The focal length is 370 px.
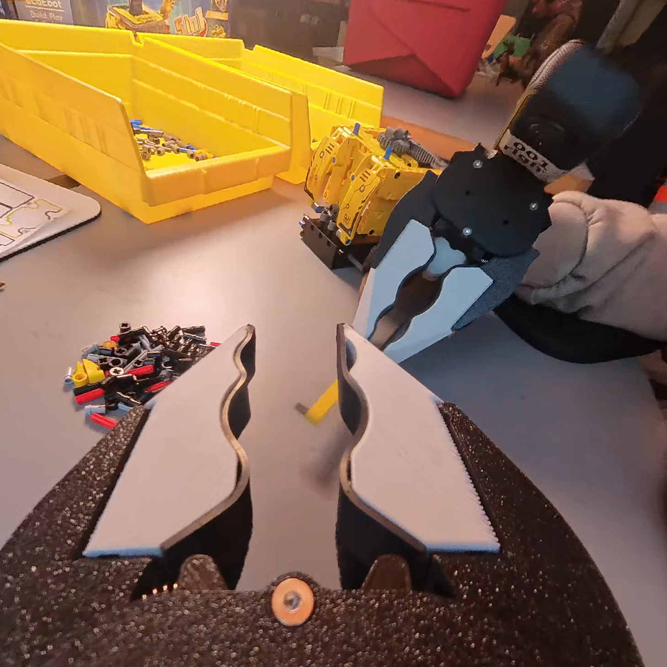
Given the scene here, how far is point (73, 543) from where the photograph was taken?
5.6 centimetres

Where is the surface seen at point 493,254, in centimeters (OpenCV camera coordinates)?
(9.8, -4.6, 24.7)

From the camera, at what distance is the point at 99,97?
29.0cm

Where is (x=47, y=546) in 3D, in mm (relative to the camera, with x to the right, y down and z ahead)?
(-49, 37, 55)

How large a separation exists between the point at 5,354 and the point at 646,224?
0.475m

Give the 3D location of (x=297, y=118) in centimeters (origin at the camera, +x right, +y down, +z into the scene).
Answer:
(-4.6, -24.3, 45.1)

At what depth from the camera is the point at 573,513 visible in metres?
0.222

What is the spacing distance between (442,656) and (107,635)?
44mm

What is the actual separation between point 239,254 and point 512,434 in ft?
0.903

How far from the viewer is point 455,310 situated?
0.243 meters

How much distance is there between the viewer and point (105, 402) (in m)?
0.194

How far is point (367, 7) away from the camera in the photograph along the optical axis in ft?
2.990

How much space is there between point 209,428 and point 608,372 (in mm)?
378

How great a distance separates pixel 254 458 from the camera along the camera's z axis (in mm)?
197

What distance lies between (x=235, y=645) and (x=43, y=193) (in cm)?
44.0

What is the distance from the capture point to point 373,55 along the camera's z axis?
94.8 centimetres

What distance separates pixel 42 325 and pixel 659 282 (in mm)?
477

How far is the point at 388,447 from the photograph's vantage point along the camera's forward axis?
82mm
